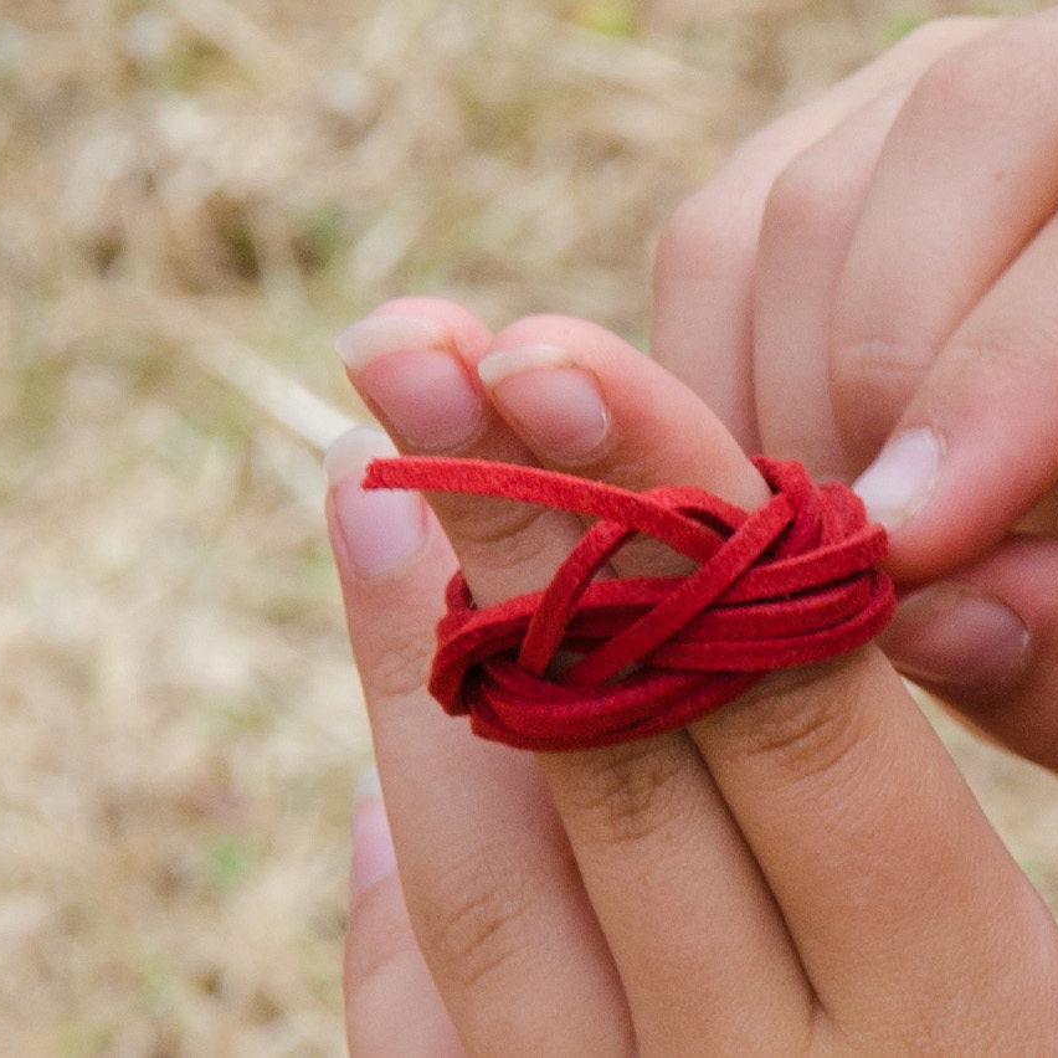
The span of the loop of red cord along its longest direction is 0.037 meters.
The camera sees the loop of red cord at a depth of 0.162 meters.
